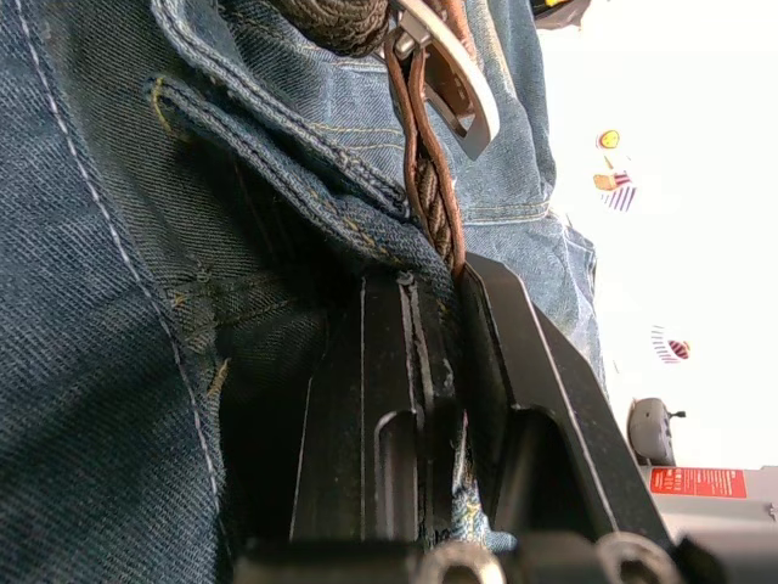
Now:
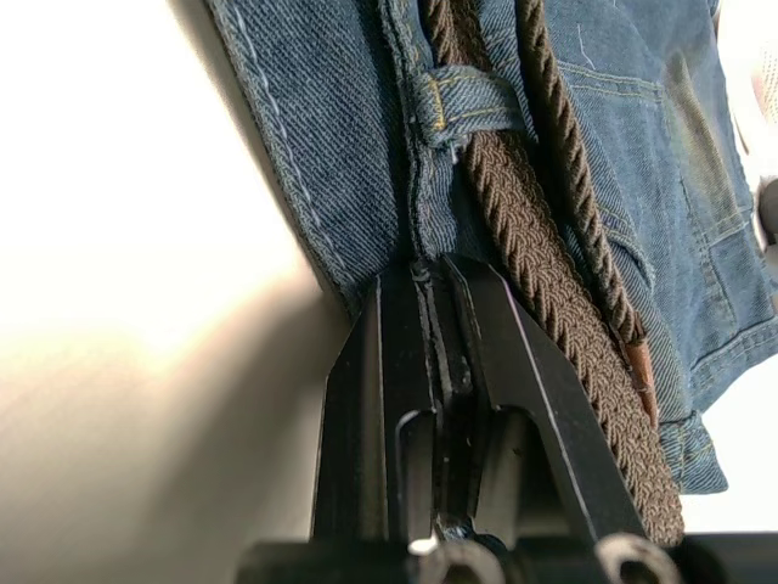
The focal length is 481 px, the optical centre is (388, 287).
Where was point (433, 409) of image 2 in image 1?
on the gripper
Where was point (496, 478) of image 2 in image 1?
on the gripper
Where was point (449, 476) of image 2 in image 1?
on the gripper
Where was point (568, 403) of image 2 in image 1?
on the gripper
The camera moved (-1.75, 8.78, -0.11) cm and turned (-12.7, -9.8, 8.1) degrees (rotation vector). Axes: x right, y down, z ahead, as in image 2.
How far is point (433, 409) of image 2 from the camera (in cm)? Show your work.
In image 1: it moves with the camera, so can't triangulate
Estimated depth ≈ 5.9 cm
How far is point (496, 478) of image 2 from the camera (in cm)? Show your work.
In image 1: it moves with the camera, so can't triangulate
Estimated depth ≈ 6.4 cm
